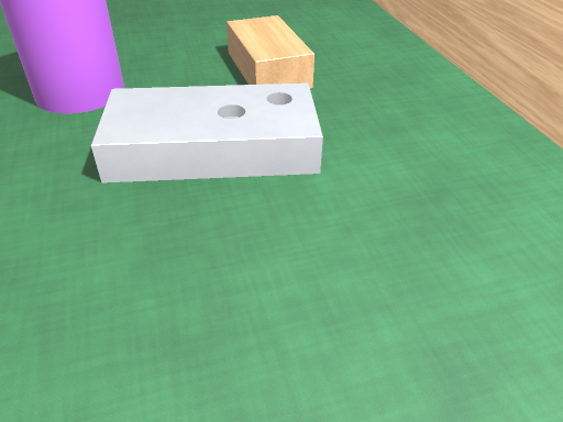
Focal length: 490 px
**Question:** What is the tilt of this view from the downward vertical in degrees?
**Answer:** 49 deg

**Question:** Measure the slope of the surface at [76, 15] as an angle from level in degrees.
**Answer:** 90 deg

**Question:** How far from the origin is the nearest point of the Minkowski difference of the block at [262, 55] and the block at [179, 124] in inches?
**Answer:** 1.3 in

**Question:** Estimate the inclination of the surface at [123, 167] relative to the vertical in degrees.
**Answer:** 0 deg

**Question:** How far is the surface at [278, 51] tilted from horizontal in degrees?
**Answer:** 0 deg

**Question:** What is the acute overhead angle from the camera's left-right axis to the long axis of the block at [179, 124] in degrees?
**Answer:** 5 deg

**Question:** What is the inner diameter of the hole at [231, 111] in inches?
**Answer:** 0.7 in

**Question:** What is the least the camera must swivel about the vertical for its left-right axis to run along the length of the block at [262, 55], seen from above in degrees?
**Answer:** 71 deg

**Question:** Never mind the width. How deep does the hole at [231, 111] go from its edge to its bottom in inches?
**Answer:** 0.3 in

